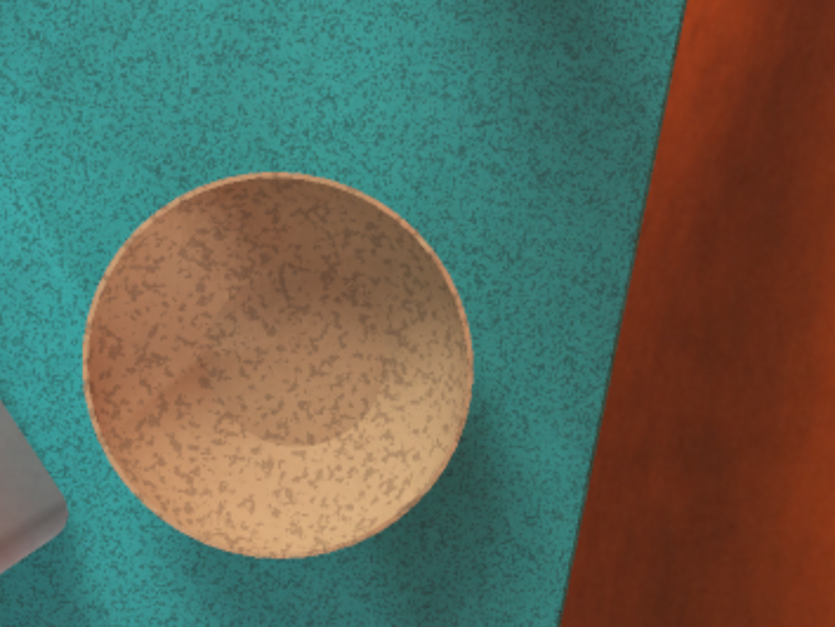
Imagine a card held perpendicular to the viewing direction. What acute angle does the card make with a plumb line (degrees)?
87°

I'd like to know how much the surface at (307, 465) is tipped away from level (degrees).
30°

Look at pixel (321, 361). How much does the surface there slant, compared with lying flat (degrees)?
0°

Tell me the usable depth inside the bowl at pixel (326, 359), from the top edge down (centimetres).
3.0 cm

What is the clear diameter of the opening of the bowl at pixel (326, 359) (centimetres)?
12.1 cm

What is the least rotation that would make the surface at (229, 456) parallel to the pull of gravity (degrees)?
58°

